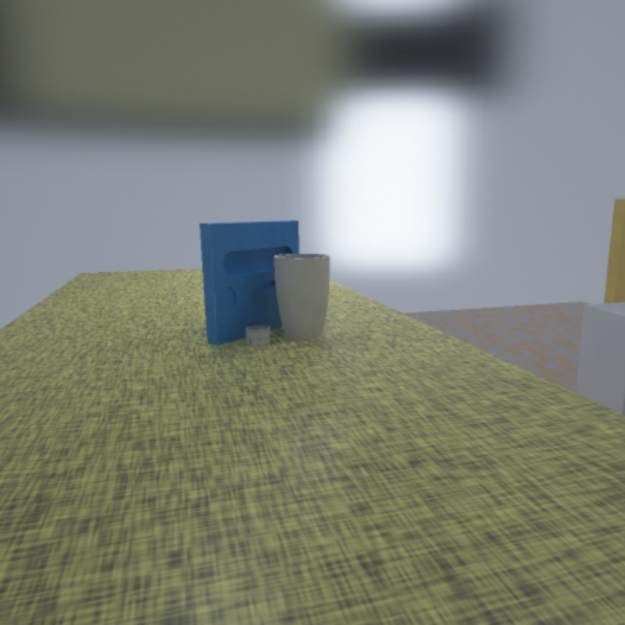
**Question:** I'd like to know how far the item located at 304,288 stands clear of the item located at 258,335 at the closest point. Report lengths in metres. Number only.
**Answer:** 0.027

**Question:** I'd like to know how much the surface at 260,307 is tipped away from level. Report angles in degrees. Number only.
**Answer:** 90

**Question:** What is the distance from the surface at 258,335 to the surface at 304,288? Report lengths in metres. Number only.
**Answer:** 0.096

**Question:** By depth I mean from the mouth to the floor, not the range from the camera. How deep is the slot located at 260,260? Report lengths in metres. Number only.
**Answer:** 0.013

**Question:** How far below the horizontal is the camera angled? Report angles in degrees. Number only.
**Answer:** 11

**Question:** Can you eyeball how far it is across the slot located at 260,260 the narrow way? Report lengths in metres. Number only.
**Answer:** 0.036

